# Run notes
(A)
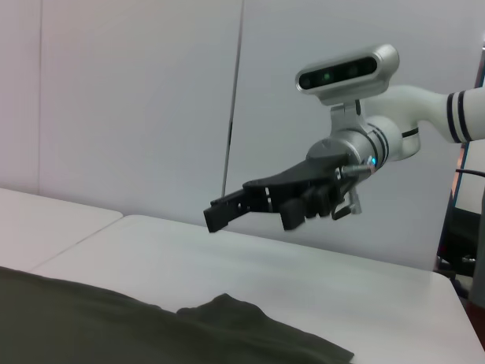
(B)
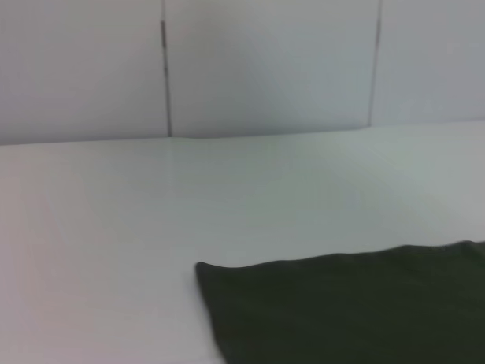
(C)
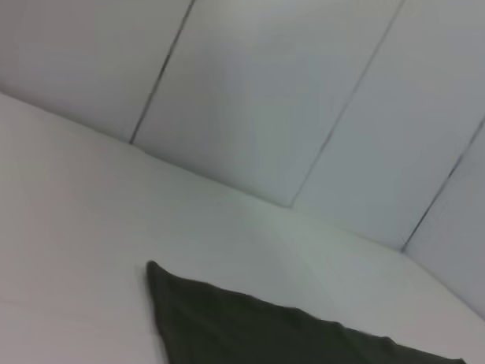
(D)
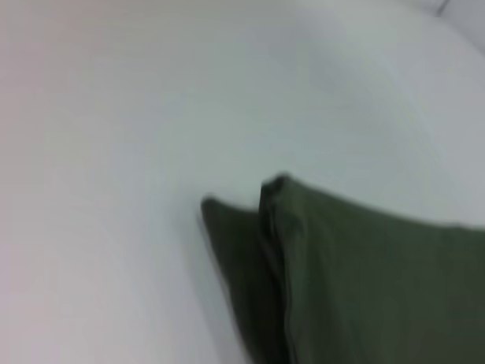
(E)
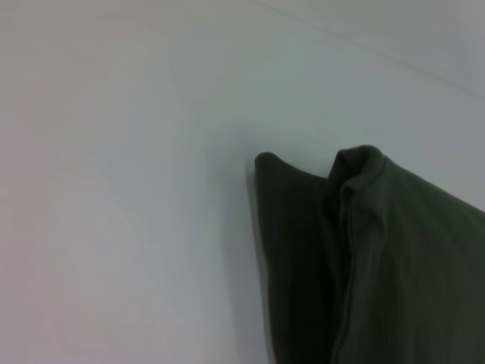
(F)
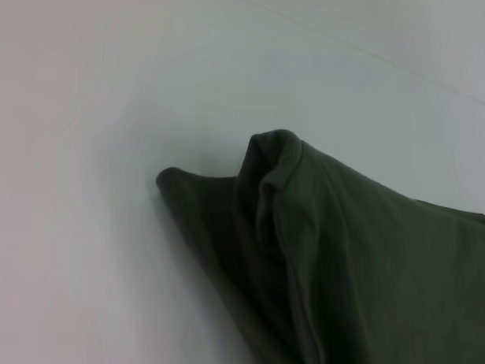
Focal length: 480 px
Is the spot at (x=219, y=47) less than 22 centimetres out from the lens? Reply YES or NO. NO.
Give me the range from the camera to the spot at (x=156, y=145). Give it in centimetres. 24.0 centimetres.
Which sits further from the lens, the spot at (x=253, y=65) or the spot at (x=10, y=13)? The spot at (x=253, y=65).
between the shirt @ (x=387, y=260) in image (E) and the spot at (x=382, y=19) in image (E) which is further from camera The spot at (x=382, y=19) in image (E).
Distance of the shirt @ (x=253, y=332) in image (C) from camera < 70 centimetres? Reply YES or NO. YES.
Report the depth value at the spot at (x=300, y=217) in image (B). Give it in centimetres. 54.7 centimetres.
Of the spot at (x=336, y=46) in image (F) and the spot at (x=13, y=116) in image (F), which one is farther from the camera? The spot at (x=336, y=46) in image (F).
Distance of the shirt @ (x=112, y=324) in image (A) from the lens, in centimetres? 54.1 centimetres.
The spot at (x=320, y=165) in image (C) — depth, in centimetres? 110.1 centimetres.
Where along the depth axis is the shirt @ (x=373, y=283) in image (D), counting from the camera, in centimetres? 34.2 centimetres.
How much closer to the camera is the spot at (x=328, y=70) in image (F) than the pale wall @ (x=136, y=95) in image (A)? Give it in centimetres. 52.8 centimetres.
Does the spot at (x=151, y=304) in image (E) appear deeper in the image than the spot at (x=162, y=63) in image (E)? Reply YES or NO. NO.
